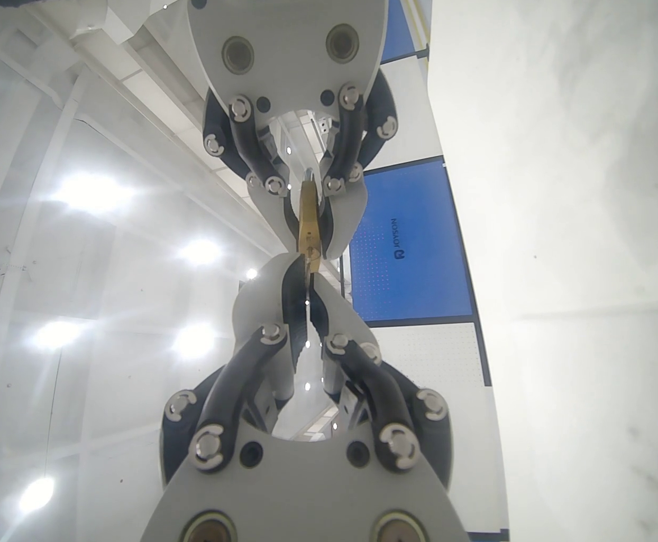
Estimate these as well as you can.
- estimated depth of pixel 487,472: 171cm
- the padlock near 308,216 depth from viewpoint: 12cm
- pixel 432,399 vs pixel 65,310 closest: pixel 432,399
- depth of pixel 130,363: 370cm
